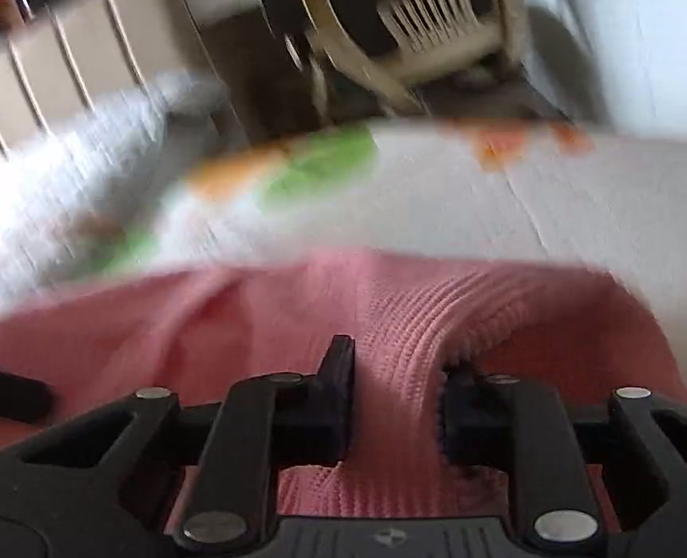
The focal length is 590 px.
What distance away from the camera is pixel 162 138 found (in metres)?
1.138

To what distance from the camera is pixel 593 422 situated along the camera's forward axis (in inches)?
3.28

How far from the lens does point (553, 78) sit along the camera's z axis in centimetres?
149.4

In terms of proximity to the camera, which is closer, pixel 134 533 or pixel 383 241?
pixel 134 533

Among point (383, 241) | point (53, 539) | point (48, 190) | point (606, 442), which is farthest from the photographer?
point (48, 190)

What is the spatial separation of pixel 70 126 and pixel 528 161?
146.0cm

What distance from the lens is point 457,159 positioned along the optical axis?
0.483 metres

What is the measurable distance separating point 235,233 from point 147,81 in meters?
1.261

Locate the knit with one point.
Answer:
(399,333)

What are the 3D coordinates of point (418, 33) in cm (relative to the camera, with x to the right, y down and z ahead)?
(14.8, -49.6, 111.9)

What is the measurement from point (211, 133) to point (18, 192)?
0.524 m

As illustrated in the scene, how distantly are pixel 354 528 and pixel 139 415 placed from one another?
0.040m

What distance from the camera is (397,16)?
1105 mm

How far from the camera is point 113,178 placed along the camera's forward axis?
965mm

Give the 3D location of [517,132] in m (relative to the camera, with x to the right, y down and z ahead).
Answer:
(0.147, -0.123, 0.475)

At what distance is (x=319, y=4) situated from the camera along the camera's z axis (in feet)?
3.441

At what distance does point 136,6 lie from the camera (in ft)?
4.887

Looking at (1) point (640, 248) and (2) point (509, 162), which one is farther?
(2) point (509, 162)
